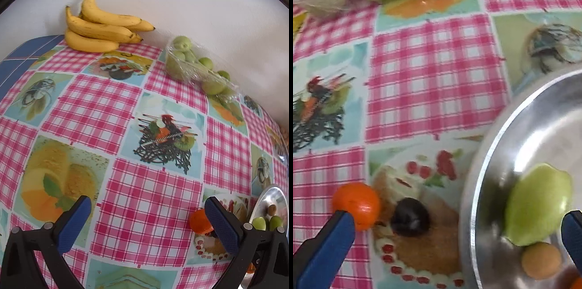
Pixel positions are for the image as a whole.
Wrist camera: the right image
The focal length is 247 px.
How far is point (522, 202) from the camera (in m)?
0.140
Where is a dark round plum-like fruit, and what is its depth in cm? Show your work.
Pixel: (410, 215)
Edges: (393, 211), (430, 226)
Apparent span = √((430 − 393)² + (226 − 211)²) = 40 px
Physical span ≈ 2.7 cm
Distance from the camera = focal length × physical span / apparent span = 247 × 2.7 / 40 = 16.7 cm
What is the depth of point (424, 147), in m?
0.191
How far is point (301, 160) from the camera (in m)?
0.204
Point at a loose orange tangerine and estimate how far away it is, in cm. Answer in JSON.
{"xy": [356, 205], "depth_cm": 15.1}
